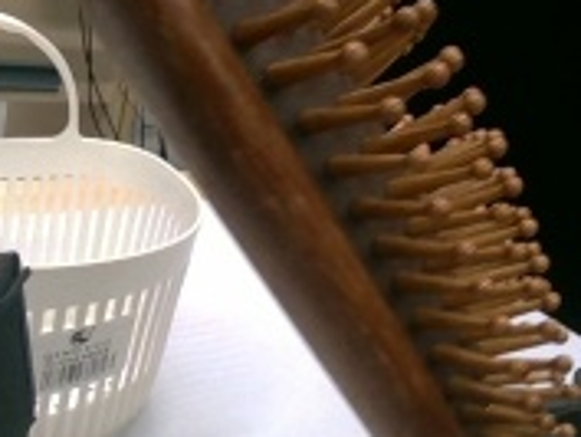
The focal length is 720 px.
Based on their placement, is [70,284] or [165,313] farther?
[165,313]

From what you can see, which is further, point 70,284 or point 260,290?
point 260,290

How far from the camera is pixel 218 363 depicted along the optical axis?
386 millimetres

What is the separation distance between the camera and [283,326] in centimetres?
43.9

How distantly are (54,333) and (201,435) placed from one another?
0.357ft

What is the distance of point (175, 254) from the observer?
281mm

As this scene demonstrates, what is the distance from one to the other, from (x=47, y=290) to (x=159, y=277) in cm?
4.9

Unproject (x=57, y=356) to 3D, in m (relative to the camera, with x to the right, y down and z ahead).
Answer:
(-0.085, 0.050, 0.257)

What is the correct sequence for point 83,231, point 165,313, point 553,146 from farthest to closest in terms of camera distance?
1. point 553,146
2. point 83,231
3. point 165,313

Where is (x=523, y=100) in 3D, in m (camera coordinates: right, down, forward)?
(0.456, -0.231, 1.406)

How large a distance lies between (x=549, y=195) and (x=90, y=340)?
127.0 centimetres

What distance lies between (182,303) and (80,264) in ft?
0.632

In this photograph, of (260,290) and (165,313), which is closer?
(165,313)

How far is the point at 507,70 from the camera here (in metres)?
1.424

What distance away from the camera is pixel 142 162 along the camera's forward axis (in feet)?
1.148

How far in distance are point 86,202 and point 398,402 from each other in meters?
0.277

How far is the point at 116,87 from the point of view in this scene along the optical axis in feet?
5.506

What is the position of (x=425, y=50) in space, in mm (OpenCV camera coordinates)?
(289, -361, 1549)

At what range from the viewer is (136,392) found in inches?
12.12

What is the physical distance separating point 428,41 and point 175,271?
1.359 meters

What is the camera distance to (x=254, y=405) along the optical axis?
361mm

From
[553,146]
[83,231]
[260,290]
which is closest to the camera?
[83,231]

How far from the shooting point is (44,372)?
0.257 m
